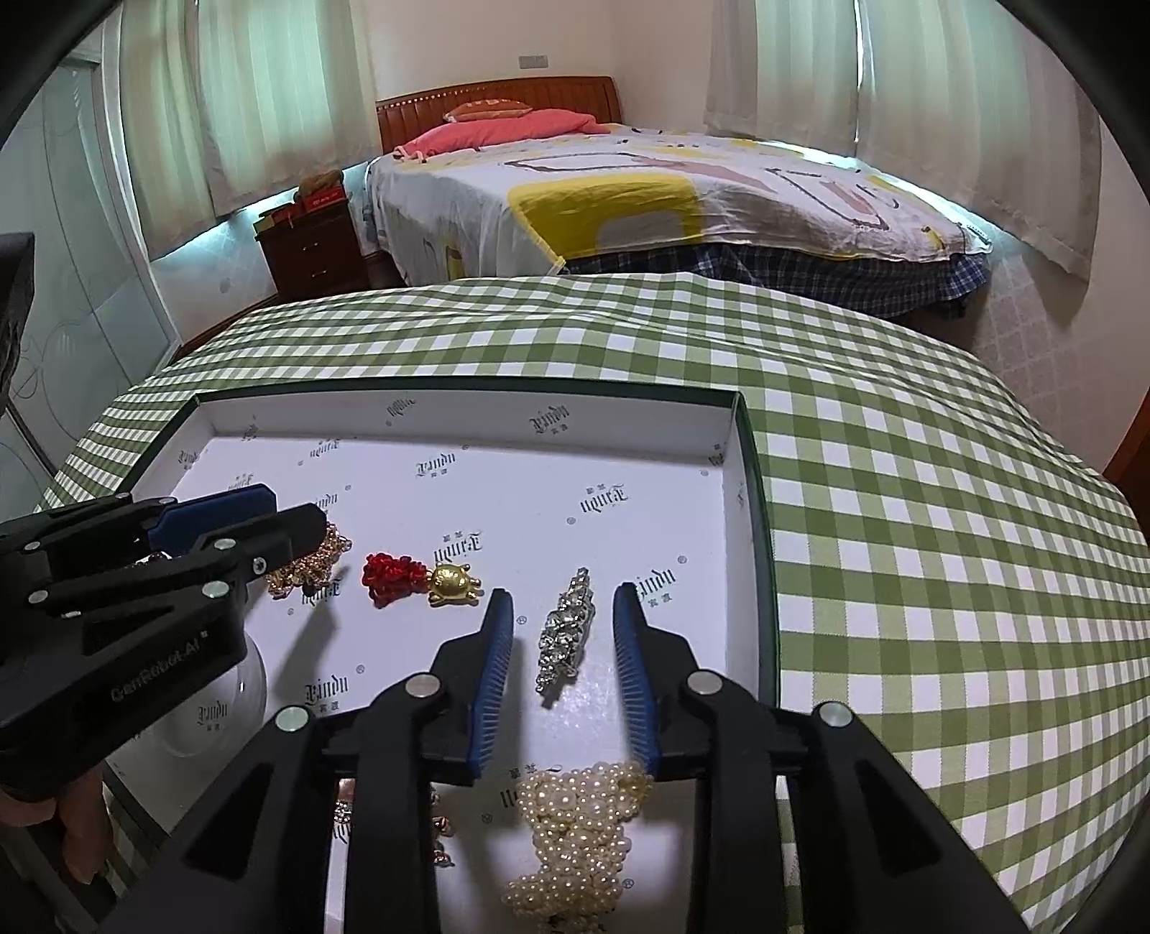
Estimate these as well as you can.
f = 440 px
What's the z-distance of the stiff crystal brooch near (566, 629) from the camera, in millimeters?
~131 millimeters
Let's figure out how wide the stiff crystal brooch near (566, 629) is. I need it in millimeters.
~14 millimeters
